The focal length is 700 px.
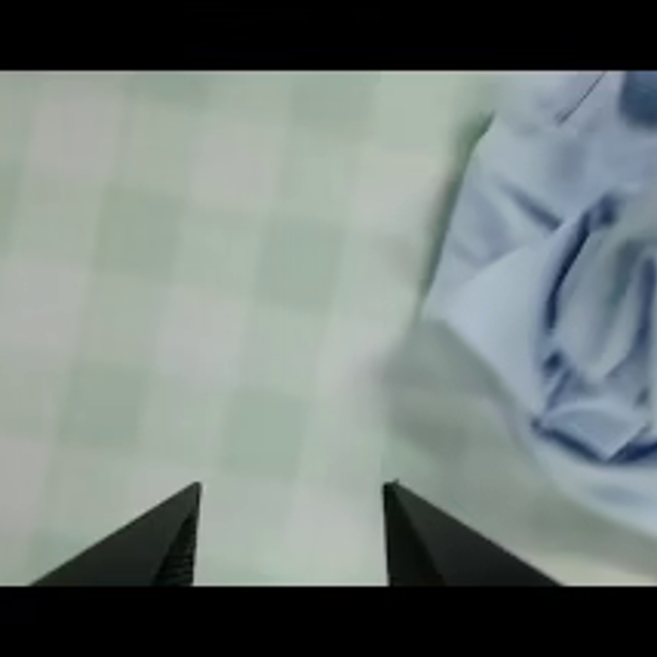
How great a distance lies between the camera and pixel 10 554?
0.312m

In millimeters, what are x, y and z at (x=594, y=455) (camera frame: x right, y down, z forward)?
(128, 62, 347)

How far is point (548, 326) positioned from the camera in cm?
35.1

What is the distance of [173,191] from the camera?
1.101 feet

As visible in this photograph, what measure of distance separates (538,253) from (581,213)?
0.029 m

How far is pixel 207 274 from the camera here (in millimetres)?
335

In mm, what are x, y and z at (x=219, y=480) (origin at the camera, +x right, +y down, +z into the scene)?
(-51, 72, 327)

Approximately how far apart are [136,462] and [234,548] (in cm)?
6.2

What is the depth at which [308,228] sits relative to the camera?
342 mm

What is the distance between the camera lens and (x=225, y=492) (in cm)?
32.7

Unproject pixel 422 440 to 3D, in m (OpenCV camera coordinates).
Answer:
(0.045, 0.054, 0.340)

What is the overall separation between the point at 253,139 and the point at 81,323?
120mm

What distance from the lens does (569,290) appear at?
35.3cm

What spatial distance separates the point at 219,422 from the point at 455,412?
0.114 metres

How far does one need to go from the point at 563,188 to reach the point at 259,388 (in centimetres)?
17.7

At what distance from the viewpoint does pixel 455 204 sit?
350 millimetres

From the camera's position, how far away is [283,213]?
34.1 cm

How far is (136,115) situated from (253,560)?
21.8cm
